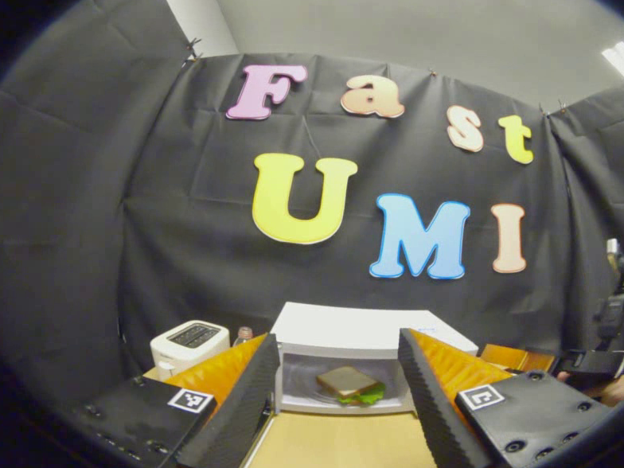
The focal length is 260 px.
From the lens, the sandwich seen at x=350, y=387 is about 52.6 cm away.
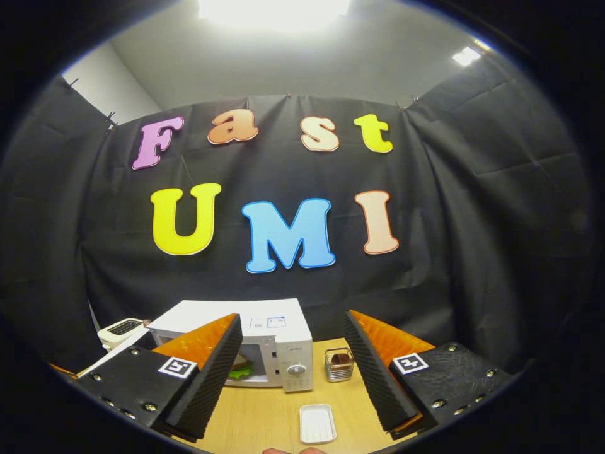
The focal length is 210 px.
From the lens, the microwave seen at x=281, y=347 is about 35.4 cm away.
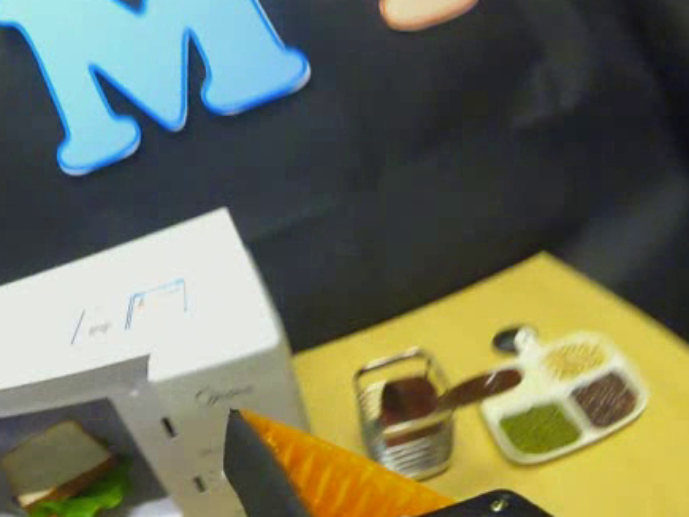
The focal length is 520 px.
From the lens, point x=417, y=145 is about 69.3 cm away.
